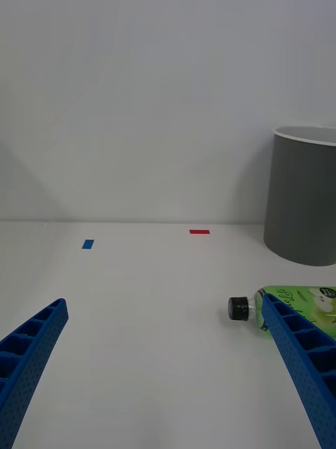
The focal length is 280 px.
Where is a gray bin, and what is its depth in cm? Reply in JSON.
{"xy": [301, 203], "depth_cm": 47.4}
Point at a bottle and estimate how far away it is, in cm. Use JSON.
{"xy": [318, 306], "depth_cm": 34.6}
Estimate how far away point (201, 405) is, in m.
0.286
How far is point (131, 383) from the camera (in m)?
0.306
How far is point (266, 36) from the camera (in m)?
0.491
